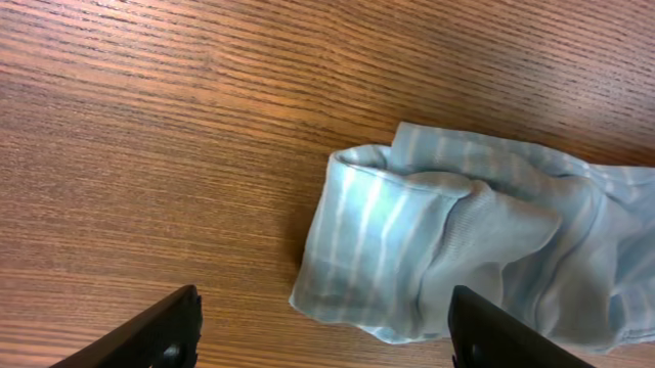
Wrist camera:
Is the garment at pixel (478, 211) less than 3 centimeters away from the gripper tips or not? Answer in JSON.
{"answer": false}
